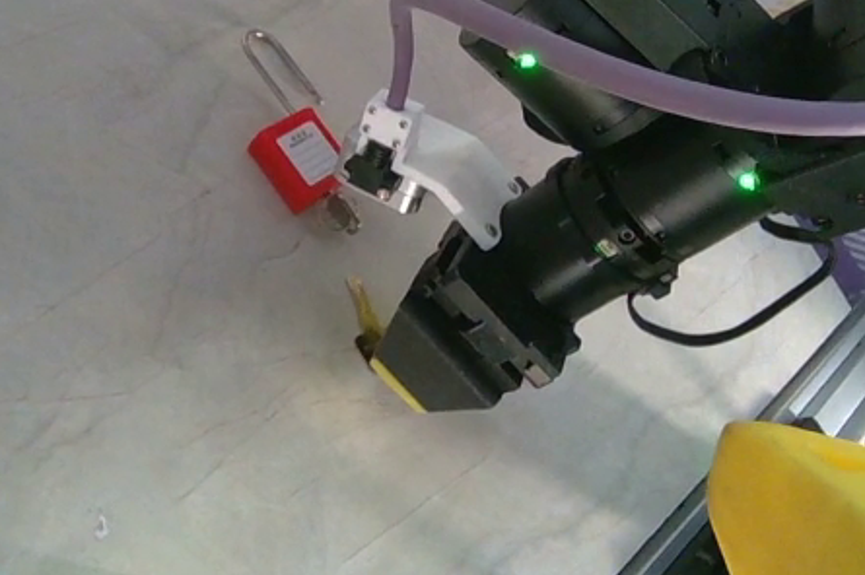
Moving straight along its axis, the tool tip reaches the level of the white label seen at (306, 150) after 30 centimeters.
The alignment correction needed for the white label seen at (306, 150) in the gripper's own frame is 2 centimeters to the left and 9 centimeters down.
